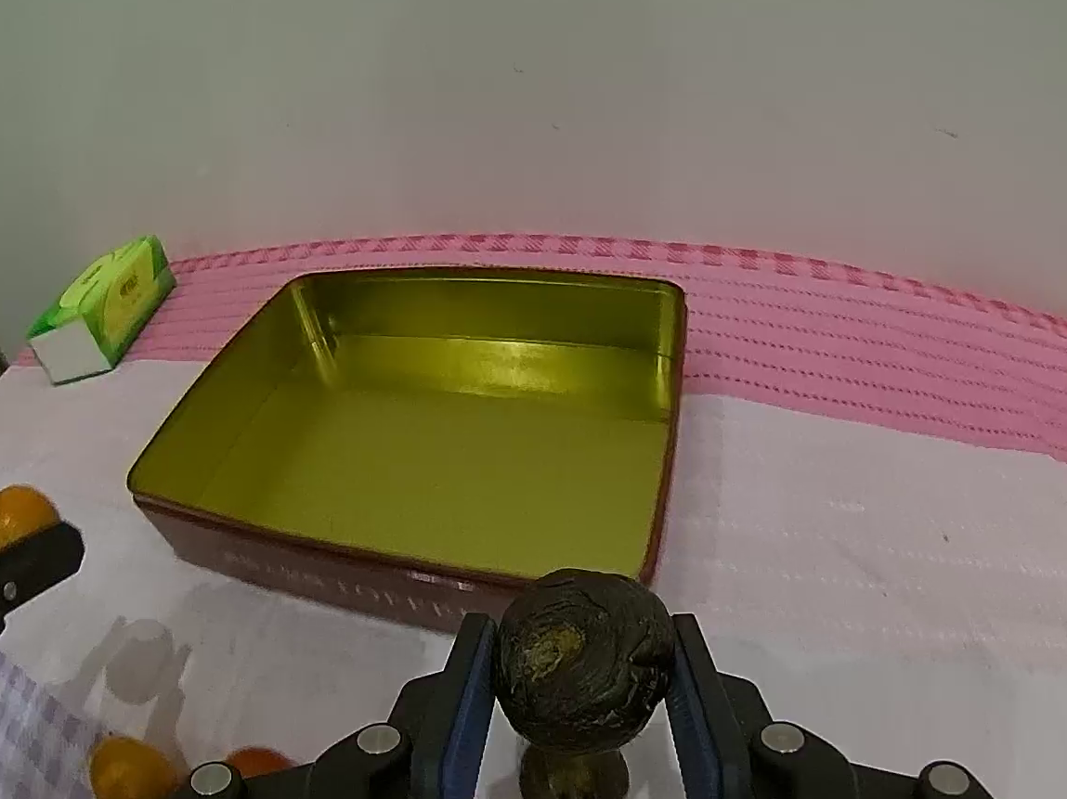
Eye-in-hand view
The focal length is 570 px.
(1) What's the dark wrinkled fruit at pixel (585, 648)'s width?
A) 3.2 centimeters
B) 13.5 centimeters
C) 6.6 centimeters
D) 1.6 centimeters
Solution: A
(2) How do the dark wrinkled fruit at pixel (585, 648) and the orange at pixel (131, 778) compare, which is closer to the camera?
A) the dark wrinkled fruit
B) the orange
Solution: A
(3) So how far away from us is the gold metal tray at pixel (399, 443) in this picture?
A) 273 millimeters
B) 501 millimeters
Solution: A
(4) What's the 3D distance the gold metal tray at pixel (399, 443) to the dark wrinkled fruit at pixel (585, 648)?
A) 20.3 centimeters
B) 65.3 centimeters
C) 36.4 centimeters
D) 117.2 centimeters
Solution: A
